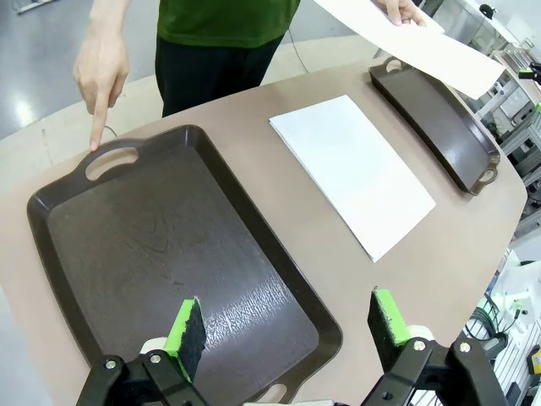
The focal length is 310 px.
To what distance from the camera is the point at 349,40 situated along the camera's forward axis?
2.426 meters

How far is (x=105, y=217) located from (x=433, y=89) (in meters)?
0.861

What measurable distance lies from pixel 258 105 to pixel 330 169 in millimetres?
176

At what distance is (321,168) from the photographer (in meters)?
0.508

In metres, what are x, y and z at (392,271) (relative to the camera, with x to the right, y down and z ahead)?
(0.200, 0.105, 0.460)

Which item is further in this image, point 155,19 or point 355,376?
point 155,19

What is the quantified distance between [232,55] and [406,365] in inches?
28.67

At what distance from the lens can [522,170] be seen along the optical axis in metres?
1.946

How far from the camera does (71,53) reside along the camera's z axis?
1592 mm

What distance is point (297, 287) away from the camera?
15.42 inches

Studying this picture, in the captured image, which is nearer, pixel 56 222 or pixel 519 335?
pixel 56 222

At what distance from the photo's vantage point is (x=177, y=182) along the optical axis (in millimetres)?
423

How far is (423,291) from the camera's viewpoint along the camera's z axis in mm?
460

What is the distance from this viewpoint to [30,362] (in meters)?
0.265

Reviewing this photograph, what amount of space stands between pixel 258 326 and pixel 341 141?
35.9 cm

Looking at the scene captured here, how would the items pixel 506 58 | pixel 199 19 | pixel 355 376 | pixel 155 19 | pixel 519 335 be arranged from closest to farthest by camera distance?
pixel 355 376 < pixel 199 19 < pixel 519 335 < pixel 506 58 < pixel 155 19

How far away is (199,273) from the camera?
0.378 metres

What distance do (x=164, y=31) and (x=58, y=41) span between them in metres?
1.858

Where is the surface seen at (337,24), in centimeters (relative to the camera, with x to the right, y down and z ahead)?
(64.5, -171.4, 248.3)

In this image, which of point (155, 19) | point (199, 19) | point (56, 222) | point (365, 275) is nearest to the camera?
point (56, 222)

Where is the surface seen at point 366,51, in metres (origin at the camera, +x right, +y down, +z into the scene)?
(0.873, -1.390, 2.412)

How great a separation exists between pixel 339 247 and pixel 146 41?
6.735 ft

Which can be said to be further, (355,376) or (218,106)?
(218,106)
